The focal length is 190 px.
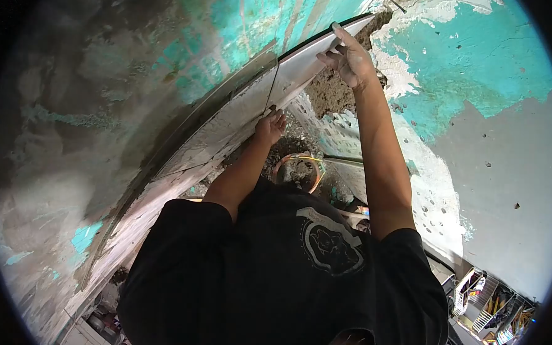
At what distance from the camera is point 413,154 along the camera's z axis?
47.5 cm

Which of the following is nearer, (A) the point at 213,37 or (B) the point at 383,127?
(A) the point at 213,37

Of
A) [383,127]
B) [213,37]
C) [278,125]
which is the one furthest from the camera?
[278,125]

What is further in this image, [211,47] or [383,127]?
[383,127]

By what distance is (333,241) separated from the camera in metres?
0.259

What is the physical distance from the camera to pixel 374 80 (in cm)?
25.7

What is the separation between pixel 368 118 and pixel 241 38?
23.5cm

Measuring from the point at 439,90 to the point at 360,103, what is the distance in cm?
19.1

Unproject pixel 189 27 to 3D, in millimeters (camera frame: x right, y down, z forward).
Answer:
(-50, -84, 79)

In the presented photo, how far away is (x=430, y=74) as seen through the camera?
0.241 meters

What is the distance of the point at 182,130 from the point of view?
22.6cm

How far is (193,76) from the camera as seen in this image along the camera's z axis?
0.448ft

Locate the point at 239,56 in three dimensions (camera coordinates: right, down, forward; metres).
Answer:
(-0.036, -0.116, 0.164)

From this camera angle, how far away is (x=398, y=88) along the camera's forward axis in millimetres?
359

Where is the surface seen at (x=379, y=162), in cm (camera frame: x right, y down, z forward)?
(16.9, -1.7, 28.0)

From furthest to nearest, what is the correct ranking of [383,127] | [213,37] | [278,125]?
1. [278,125]
2. [383,127]
3. [213,37]

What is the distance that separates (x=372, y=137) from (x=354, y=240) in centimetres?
18.0

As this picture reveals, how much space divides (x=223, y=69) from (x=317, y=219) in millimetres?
251

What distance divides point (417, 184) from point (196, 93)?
2.325 feet

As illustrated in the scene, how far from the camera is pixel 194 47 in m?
0.101

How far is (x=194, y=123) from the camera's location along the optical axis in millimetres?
234

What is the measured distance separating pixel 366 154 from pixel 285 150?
1.025 m
